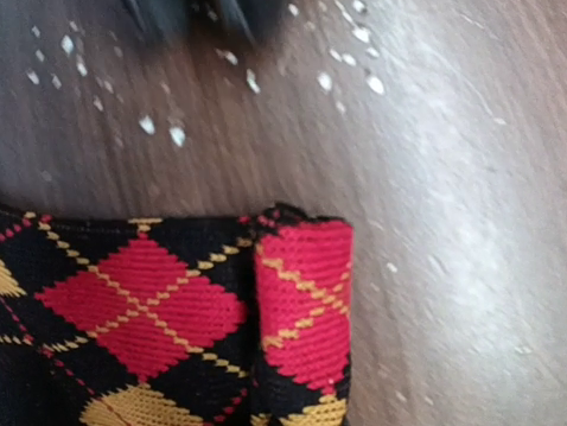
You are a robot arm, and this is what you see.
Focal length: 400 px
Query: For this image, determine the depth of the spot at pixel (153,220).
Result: 3.9 inches
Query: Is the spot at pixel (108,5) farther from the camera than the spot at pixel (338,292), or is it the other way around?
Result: the spot at pixel (108,5)
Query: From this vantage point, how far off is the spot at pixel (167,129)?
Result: 4.0 inches
